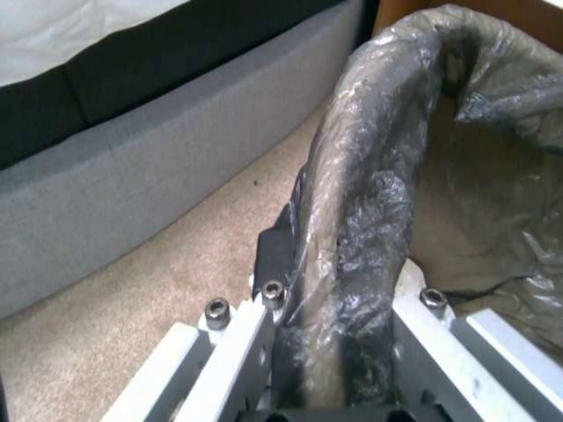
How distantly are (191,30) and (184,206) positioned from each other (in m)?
0.218

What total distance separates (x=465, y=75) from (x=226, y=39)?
1.303 ft

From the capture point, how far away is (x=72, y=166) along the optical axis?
0.359 meters

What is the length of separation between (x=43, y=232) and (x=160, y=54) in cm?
23.8

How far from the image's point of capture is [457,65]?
0.148 meters

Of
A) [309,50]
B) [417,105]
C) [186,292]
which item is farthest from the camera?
[309,50]

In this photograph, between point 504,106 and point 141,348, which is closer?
point 504,106

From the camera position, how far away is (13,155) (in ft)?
1.088

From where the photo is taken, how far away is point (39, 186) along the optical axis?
0.345 m

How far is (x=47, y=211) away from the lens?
364 millimetres

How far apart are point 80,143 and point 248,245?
0.902 feet

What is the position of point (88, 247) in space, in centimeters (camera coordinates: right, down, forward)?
(-29.1, 3.6, 42.6)

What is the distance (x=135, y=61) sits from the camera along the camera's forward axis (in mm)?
377

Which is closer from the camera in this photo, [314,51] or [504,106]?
[504,106]

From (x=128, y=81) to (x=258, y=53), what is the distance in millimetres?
231

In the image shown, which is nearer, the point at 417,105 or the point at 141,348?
the point at 417,105

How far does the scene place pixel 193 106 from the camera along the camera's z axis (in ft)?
1.445

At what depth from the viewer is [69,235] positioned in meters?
0.398

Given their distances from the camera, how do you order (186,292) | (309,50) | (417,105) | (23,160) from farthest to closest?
(309,50)
(186,292)
(23,160)
(417,105)

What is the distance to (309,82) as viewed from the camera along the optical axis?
25.19 inches

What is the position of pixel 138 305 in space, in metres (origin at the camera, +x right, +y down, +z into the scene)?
(-0.222, 0.104, 0.441)

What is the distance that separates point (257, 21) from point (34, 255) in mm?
430

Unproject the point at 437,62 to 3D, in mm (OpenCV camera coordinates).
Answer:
(75, -56, 137)
